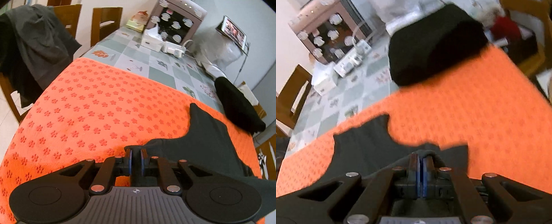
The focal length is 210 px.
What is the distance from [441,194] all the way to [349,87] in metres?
0.571

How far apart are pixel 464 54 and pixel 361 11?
77.3 cm

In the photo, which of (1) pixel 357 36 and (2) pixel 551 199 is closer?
(2) pixel 551 199

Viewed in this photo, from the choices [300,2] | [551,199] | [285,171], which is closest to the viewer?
[551,199]

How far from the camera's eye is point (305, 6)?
74.9cm

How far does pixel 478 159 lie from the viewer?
286mm

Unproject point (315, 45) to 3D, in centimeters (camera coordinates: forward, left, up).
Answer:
(85.2, 45.0, 29.7)

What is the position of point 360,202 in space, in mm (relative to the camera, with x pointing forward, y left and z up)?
(67, 19, -31)

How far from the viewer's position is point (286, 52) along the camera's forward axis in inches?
42.52

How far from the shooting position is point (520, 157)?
10.08 inches

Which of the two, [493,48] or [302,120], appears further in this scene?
[302,120]

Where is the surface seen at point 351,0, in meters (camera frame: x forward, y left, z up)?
(0.955, 0.327, 0.571)

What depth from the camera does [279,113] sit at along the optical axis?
0.795 metres

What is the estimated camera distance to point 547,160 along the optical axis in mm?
234

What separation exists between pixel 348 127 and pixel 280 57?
0.985 m

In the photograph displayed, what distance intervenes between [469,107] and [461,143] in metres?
0.072

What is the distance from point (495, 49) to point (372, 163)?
1.100 ft

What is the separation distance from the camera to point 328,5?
0.768 meters

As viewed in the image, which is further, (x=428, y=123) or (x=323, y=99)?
(x=323, y=99)

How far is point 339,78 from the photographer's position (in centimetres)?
68.7

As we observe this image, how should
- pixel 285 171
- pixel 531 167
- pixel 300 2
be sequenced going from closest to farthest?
pixel 531 167 < pixel 285 171 < pixel 300 2

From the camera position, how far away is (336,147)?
0.444 metres

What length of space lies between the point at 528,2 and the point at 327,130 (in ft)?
3.099
